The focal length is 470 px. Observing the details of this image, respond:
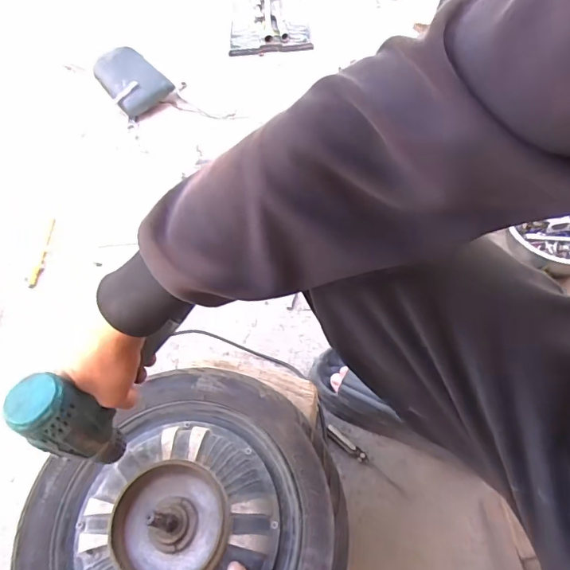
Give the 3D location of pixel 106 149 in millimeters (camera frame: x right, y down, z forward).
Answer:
(-419, -318, 1093)

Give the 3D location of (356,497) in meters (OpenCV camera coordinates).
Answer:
(0.099, 0.295, 0.645)

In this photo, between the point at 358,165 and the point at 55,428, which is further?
the point at 55,428

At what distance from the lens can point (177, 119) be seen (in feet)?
3.647

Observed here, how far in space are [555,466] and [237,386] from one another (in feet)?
1.102

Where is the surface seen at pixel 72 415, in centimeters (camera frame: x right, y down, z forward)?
(-17.5, 10.8, 38.3)

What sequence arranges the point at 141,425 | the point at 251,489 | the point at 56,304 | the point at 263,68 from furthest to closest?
the point at 263,68
the point at 56,304
the point at 141,425
the point at 251,489

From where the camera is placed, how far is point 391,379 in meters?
0.400

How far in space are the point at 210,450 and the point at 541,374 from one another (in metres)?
0.348

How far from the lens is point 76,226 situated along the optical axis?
37.86 inches

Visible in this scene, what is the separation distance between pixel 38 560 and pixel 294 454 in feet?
0.939

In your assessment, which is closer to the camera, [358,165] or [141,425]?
[358,165]

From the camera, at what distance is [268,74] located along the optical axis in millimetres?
1270

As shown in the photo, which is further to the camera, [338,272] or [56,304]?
[56,304]

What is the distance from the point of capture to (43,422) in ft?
1.176

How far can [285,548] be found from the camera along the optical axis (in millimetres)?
491

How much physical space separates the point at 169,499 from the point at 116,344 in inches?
8.88

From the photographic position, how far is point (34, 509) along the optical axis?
511mm

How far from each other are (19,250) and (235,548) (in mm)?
771

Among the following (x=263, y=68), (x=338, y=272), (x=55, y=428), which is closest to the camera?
(x=338, y=272)

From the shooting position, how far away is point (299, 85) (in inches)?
51.32

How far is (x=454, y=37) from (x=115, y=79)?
1.083 m

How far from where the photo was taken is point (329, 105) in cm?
26.0
